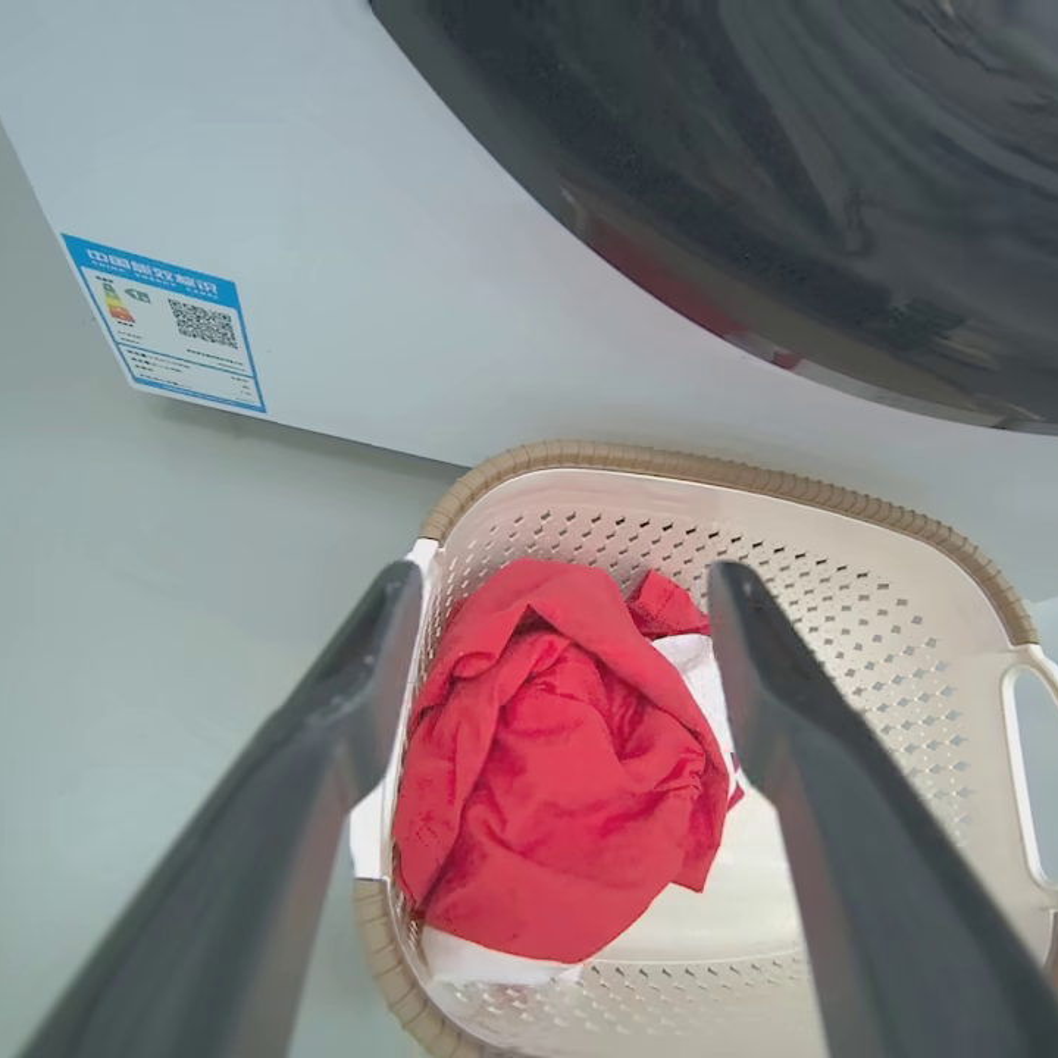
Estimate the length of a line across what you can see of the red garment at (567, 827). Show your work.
Actual size ≈ 17.2 cm
Opposite edges: (563, 979), (574, 563)
Size in pixels = √((574 - 563)² + (979 - 563)²) = 416 px
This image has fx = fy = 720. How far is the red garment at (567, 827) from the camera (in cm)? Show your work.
Depth = focal length · actual size / size in pixels = 720 · 17.2 / 416 = 29.8 cm
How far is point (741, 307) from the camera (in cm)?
22.5
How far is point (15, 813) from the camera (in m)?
0.334
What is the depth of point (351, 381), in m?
0.355
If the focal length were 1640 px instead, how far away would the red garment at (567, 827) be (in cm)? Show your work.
Depth = focal length · actual size / size in pixels = 1640 · 17.2 / 416 = 67.8 cm
